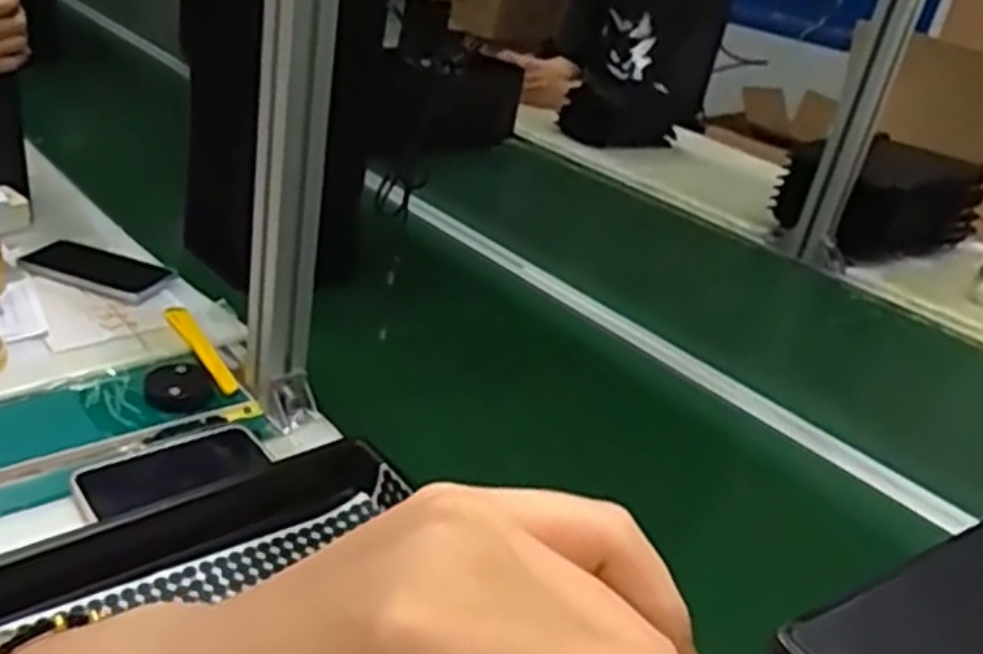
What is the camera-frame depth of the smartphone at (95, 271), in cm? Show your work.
Edge pixels: (28, 252), (159, 289)
True span across the line of sight ≈ 15.1 cm
Span in the image = √((159 - 28)² + (289 - 252)²) = 136 px
Focal length ≈ 920 px
Depth = focal length × true span / span in the image = 920 × 15.1 / 136 = 102.1 cm
